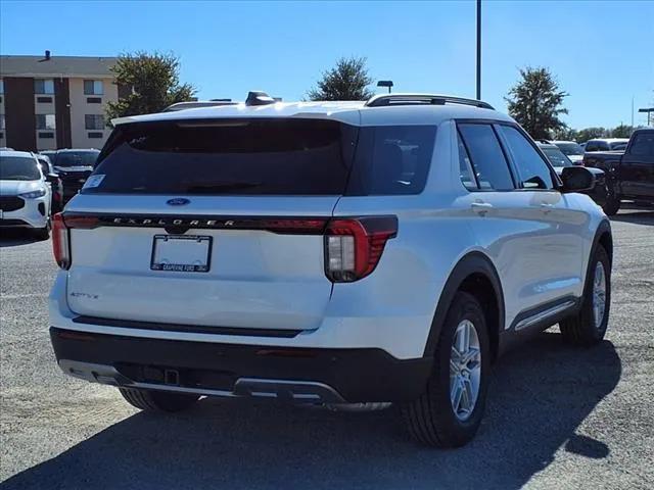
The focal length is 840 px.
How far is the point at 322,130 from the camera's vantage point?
4.06 metres

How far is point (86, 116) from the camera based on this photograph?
65.2 meters

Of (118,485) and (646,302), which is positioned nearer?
(118,485)

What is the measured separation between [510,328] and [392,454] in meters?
1.16

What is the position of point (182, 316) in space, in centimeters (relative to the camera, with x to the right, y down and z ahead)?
(-69, 34, 400)

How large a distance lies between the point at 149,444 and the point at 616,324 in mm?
4661

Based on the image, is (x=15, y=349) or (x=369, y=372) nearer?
(x=369, y=372)

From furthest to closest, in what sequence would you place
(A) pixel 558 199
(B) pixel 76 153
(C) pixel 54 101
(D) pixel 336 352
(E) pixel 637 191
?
(C) pixel 54 101, (B) pixel 76 153, (E) pixel 637 191, (A) pixel 558 199, (D) pixel 336 352

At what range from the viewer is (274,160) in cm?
405

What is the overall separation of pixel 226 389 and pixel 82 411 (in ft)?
6.03

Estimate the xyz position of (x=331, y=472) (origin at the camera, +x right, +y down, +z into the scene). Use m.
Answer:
(0.02, 1.16, 4.29)

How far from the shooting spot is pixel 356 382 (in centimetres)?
383

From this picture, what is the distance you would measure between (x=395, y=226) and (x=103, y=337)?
5.09 feet

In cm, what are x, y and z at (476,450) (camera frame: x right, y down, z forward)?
(80, 110, 451)

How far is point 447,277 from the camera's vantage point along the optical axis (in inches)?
164

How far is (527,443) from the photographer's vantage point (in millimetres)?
4605

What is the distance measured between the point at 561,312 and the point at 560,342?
1.07 metres

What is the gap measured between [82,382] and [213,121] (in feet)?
8.73

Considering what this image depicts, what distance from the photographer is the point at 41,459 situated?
4586 mm

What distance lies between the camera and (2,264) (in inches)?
477

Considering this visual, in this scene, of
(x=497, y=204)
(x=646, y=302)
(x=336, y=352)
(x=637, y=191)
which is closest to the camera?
(x=336, y=352)

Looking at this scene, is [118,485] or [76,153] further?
[76,153]

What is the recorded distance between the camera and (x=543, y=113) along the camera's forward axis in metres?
43.9
